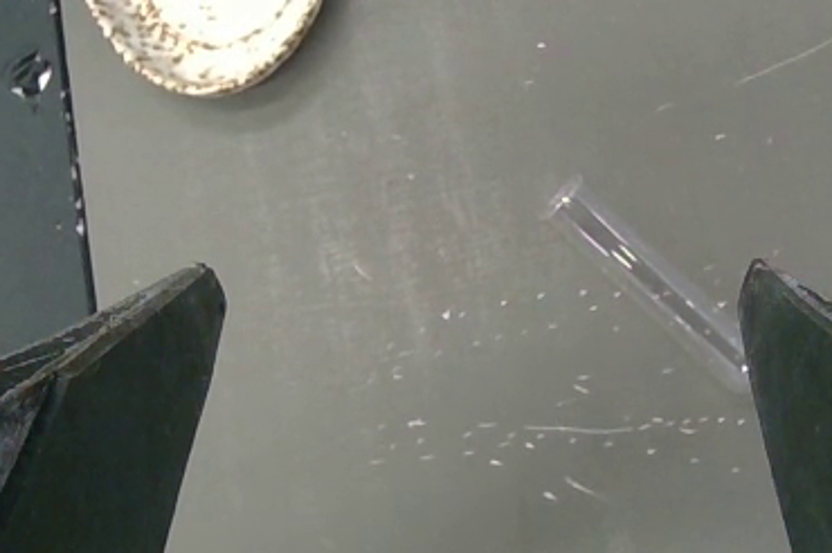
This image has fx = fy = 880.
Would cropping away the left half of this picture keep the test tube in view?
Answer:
Yes
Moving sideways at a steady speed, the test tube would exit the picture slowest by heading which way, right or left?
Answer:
Left
